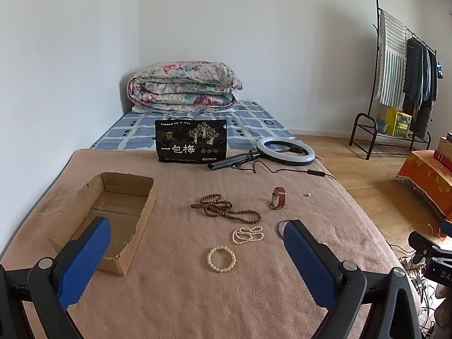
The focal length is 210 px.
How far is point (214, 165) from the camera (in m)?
0.67
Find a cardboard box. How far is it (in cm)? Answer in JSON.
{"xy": [121, 198], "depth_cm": 52.8}
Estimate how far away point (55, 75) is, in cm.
56.2
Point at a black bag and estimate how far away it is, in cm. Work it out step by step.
Position in the image: (187, 141)
Endpoints: (156, 141), (226, 141)
Span in the image = 226 - 156 = 70 px
Physical span ≈ 23.3 cm
Depth = focal length · physical span / span in the image = 210 · 23.3 / 70 = 69.9 cm
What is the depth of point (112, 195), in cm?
53.7
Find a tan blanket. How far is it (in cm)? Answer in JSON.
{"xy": [234, 323], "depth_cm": 25.5}
